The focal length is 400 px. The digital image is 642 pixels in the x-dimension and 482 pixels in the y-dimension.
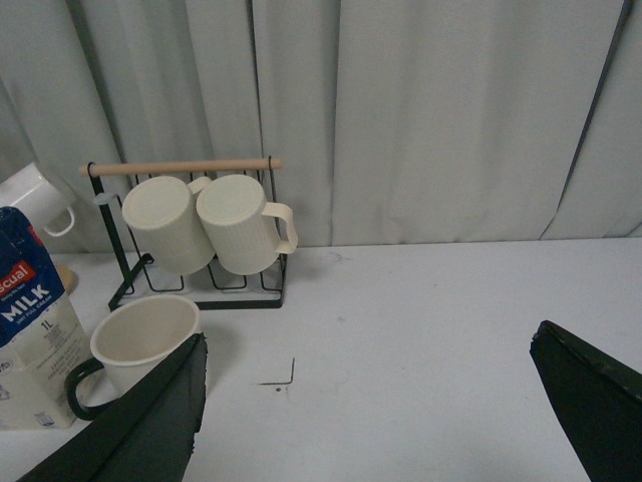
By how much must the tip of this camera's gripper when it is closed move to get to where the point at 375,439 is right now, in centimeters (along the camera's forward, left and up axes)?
(26.1, -4.1, -15.3)

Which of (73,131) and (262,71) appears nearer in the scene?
(262,71)

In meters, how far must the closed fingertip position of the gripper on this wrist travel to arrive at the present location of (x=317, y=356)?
0.364

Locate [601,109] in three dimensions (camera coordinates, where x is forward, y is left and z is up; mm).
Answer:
(510, -361, 175)

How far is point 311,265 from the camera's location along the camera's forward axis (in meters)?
0.612

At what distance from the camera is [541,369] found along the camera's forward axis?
0.318 feet

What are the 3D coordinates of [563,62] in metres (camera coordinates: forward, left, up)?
(0.482, -0.294, 0.223)

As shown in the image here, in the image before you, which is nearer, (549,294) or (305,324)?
(305,324)

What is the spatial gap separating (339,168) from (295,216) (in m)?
0.105

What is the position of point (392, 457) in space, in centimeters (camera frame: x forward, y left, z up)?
(34.6, -6.2, -18.4)

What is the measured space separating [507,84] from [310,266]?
1.182 ft

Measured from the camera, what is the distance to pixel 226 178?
452 millimetres

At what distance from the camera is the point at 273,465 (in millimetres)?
343

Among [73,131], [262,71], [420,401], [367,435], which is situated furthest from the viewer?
[73,131]

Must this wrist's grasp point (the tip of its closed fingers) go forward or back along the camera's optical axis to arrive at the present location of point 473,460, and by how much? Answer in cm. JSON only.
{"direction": "forward", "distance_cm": 24.2}

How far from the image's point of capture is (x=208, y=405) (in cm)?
39.7

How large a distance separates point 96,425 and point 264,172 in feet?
1.475

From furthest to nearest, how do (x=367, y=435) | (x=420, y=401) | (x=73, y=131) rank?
(x=73, y=131), (x=420, y=401), (x=367, y=435)

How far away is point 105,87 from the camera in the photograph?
511 millimetres

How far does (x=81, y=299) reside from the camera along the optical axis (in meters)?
0.554

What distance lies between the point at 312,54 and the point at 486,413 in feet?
1.431

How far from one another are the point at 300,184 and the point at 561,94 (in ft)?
1.174

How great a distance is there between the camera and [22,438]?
373 mm

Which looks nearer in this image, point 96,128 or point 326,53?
point 326,53

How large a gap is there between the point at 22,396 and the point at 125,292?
8.14 inches

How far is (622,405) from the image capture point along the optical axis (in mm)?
73

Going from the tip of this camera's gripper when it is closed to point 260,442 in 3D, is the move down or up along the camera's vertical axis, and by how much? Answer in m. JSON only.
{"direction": "down", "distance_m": 0.156}
